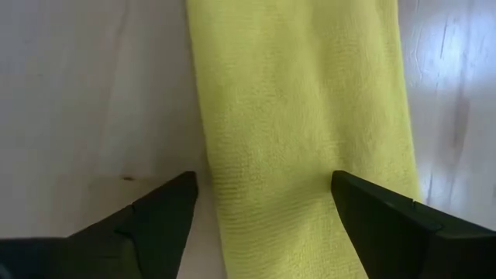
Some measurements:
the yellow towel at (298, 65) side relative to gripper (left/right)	right
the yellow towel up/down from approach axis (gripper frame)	5 centimeters up
